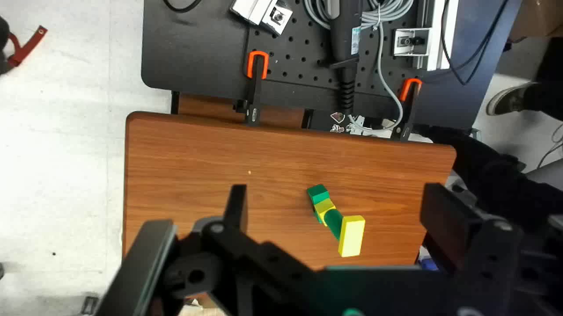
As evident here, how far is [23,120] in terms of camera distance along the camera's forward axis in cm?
109.0

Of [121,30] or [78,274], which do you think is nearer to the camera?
[121,30]

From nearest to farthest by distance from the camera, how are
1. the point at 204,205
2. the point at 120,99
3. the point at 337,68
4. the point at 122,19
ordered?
1. the point at 337,68
2. the point at 204,205
3. the point at 122,19
4. the point at 120,99

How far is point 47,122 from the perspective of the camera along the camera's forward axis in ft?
3.65

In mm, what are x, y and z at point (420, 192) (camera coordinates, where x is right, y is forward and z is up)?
(282, 657, -70)

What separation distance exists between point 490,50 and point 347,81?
280 mm

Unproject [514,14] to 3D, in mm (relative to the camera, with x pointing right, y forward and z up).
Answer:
(393, 547, 243)

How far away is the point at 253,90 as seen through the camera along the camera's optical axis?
0.47 metres

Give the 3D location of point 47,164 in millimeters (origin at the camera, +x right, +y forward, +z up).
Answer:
(-844, 1166, -22)

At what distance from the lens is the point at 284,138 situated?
537 millimetres

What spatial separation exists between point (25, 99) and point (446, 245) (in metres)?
1.32

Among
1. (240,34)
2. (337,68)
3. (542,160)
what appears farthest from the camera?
(542,160)

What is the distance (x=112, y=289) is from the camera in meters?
0.08

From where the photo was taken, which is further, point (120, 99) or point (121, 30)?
point (120, 99)

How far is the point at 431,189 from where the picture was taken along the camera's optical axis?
153 millimetres

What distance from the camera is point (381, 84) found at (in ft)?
1.77

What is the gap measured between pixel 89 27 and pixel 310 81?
2.928 feet

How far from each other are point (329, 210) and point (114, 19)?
95.5 cm

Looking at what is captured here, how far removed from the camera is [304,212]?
1.986 feet

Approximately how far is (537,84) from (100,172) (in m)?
1.83

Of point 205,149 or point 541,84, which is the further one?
point 541,84

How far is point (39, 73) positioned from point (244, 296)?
1.26m

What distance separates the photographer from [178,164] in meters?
0.51
